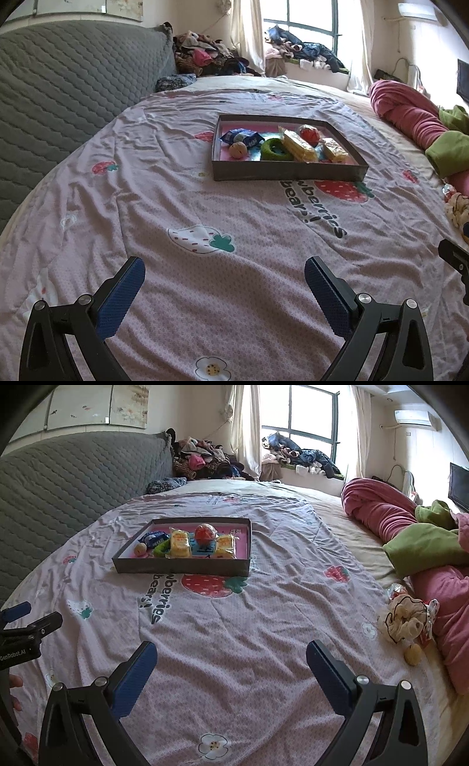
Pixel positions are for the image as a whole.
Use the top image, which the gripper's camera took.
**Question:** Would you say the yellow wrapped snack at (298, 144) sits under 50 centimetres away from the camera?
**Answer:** yes

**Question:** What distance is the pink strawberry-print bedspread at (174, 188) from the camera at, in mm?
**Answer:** 290 millimetres

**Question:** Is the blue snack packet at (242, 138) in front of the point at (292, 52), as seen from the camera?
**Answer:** yes

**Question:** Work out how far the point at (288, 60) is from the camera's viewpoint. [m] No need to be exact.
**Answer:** 2.21 metres

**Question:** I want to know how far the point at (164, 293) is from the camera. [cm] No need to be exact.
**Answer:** 16 centimetres

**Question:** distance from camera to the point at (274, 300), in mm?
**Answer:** 154 millimetres

